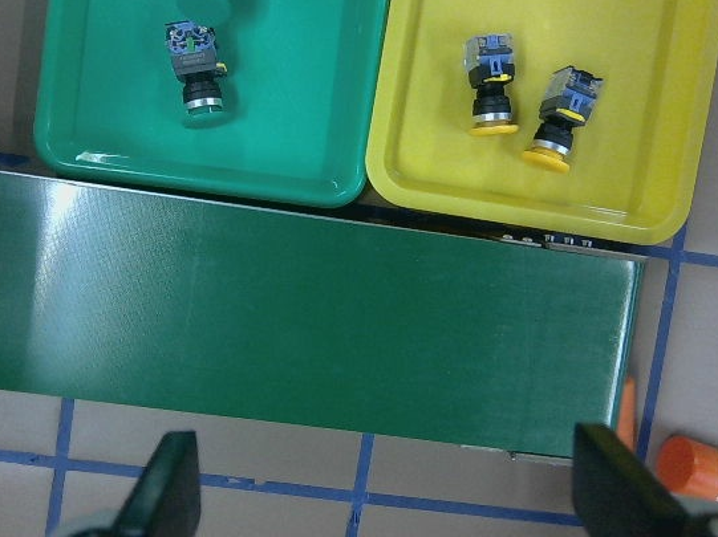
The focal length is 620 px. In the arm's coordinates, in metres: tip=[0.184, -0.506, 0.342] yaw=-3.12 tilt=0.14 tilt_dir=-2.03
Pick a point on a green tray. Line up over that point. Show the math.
Green tray: pixel (299, 40)
Spot straight below the gripper: (329, 305)
Error right in the image ≈ -0.019 m
Error up in the image ≈ 0.206 m
Image right, in the arm's axes = (cos(yaw), sin(yaw)) = (cos(-3.12), sin(-3.12)) = (-1.000, -0.022)
Image up, in the arm's axes = (-sin(yaw), cos(yaw)) = (0.022, -1.000)
Move = error right × image right + error up × image up = -0.019 × (-1.000, -0.022) + 0.206 × (0.022, -1.000) = (0.024, -0.206) m
Target = tip + move = (0.184, -0.506) + (0.024, -0.206) = (0.208, -0.712) m
Length of the move = √(0.024² + (-0.206)²) = 0.207 m
Lined up to begin with (within 0.02 m)? 0.207 ≥ 0.02, so no
